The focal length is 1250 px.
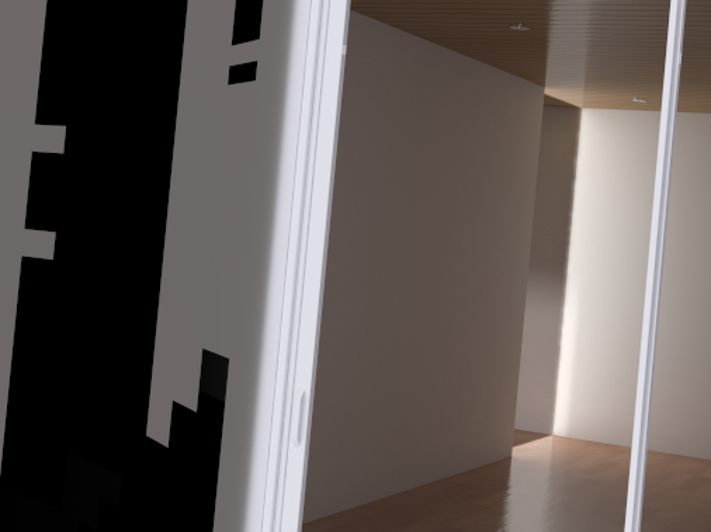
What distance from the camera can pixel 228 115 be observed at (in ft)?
13.1

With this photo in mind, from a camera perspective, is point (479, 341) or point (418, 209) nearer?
point (418, 209)

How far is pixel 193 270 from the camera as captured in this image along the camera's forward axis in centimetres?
404

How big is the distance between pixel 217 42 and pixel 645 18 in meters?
2.66

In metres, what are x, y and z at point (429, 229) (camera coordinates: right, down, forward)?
(0.45, -0.22, 7.57)

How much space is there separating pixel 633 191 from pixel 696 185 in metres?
0.52

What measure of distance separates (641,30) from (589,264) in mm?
4043

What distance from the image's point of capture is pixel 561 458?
9.11 meters

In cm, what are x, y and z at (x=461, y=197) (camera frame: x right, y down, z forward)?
(68, -44, 792)

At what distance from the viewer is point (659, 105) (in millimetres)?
9377

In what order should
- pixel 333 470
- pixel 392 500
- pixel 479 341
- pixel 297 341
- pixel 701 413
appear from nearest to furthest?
pixel 297 341 → pixel 333 470 → pixel 392 500 → pixel 479 341 → pixel 701 413

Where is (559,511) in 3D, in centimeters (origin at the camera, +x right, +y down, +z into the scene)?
(120, 145, 732)

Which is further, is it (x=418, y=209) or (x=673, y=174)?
(x=673, y=174)

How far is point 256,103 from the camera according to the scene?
394cm

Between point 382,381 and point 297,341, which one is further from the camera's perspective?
point 382,381

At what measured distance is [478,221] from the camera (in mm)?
8174

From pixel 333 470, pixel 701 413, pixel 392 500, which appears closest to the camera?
pixel 333 470

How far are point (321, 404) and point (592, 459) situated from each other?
10.5 ft

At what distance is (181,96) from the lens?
4.08 meters

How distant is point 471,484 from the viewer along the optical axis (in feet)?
26.0

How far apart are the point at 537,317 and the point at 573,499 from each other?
2.75 m

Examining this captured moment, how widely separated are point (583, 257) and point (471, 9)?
14.1 feet

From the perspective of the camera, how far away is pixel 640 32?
6279 mm
